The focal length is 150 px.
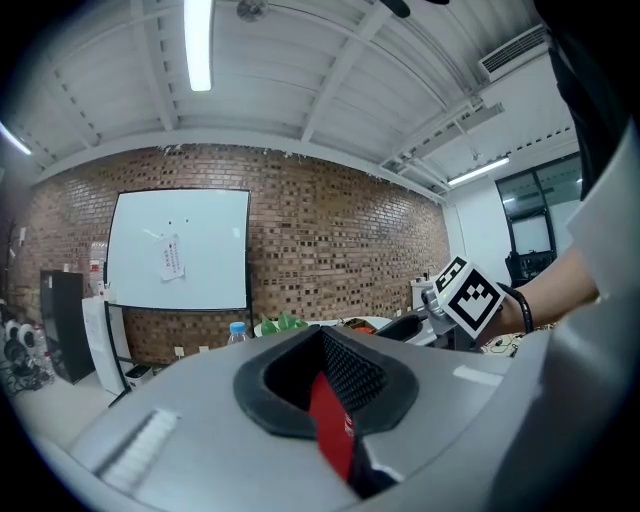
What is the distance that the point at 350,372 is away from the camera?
0.07 meters

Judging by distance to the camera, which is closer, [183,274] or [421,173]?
[183,274]

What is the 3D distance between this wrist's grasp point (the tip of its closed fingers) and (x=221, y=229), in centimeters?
115.2

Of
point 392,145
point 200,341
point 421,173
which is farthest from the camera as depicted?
point 421,173

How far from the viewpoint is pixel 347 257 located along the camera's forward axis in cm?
172.6

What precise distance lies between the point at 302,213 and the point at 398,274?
158.7 centimetres

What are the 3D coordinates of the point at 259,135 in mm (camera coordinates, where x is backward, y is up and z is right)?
(-1473, 1440, -738)

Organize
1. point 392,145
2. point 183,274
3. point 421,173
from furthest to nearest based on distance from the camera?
point 421,173, point 392,145, point 183,274

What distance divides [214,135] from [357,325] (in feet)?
7.43

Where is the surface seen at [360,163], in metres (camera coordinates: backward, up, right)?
(-2.025, 1.365, 0.597)

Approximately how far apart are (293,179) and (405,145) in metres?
1.67

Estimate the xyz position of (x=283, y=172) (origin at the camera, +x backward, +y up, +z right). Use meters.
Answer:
(-1.548, 0.921, -0.416)

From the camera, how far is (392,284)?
1.97 metres

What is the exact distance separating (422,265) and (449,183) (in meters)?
1.88

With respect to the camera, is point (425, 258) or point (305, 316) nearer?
point (305, 316)

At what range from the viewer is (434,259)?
2.54 meters

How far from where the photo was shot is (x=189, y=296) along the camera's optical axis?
826mm

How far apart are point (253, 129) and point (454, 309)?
2.40 m

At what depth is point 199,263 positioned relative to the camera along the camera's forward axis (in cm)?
88.4

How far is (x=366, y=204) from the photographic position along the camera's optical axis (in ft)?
6.44

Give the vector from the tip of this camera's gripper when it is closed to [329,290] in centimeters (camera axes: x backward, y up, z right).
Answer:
(-147.3, -33.4, 8.7)

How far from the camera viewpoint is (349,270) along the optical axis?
1.71 m

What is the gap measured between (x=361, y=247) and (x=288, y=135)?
5.962 ft

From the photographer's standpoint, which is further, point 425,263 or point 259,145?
point 425,263

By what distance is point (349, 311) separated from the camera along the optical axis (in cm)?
164.8

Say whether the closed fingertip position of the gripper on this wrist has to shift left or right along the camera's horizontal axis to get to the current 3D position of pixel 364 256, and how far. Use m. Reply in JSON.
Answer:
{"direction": "right", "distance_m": 0.536}

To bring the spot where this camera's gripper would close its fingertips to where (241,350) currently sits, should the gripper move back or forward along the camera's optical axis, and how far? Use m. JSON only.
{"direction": "back", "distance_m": 0.036}
